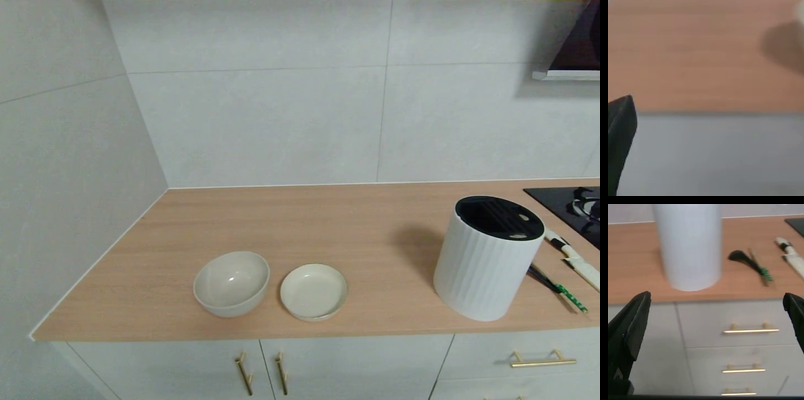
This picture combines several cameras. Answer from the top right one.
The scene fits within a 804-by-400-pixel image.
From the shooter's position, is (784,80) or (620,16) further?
(620,16)

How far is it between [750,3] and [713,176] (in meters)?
0.298

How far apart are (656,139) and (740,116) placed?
0.373 feet

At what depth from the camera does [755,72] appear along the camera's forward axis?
16.93 inches

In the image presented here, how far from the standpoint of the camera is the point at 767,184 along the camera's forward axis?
19.71 inches

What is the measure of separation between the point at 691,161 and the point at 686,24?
0.678 ft

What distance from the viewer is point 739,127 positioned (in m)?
0.427

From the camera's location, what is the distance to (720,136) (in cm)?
44.0

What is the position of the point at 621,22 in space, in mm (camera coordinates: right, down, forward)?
(-125, -113, 554)

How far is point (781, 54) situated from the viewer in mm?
462

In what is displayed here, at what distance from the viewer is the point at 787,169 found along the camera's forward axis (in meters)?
0.475

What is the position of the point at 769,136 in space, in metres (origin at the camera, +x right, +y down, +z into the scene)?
(0.080, 0.047, 0.434)

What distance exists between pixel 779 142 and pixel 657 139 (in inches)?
6.10

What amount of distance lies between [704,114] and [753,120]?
0.058 m

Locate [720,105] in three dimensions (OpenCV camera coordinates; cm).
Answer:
(1.6, 0.9, 38.7)

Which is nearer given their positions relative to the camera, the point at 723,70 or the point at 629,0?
the point at 723,70

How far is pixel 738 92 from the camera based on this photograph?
39.6cm

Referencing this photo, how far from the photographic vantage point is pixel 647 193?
53.4 cm

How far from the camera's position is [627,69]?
1.461 ft

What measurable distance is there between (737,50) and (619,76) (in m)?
0.154
